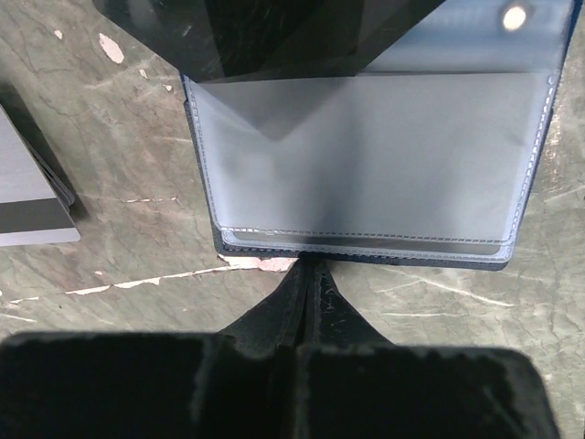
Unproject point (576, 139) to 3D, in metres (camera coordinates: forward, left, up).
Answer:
(0.106, -0.082, 0.023)

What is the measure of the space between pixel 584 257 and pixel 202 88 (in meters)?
0.135

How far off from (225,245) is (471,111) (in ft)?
0.287

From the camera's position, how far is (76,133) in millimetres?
138

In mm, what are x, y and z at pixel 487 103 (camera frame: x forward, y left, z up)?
(95, -49, 29)

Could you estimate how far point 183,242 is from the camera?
157mm

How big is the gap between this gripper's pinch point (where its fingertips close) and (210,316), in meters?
0.059

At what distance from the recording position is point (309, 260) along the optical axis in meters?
0.136

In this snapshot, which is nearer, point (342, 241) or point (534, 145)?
point (534, 145)

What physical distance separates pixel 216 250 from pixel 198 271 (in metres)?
0.015

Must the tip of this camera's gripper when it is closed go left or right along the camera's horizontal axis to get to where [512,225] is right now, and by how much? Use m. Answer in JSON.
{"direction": "right", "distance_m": 0.057}

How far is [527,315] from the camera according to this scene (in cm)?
14.5

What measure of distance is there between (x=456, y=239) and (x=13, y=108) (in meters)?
0.149

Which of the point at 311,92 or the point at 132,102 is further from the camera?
the point at 132,102

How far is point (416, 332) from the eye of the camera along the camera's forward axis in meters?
0.161

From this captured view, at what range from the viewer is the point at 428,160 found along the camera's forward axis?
0.346 feet

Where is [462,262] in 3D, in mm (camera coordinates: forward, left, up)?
(121, -54, -14)

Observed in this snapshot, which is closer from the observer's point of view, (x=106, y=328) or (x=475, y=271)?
(x=475, y=271)

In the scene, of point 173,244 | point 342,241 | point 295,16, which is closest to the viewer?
point 295,16

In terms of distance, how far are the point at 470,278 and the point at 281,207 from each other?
7.6 centimetres

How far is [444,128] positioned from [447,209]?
2.4 centimetres

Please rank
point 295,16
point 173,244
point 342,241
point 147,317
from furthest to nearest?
point 147,317 → point 173,244 → point 342,241 → point 295,16

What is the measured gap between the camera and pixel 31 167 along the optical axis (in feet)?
0.456

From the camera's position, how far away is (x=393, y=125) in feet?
0.338

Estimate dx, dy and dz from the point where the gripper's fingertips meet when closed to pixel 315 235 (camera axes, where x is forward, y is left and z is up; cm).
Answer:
(-2.3, 0.0, 1.3)

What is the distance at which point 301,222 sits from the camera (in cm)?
12.5

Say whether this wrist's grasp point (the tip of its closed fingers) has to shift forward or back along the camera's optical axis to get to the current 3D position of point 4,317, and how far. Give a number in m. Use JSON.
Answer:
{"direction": "forward", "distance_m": 0.060}
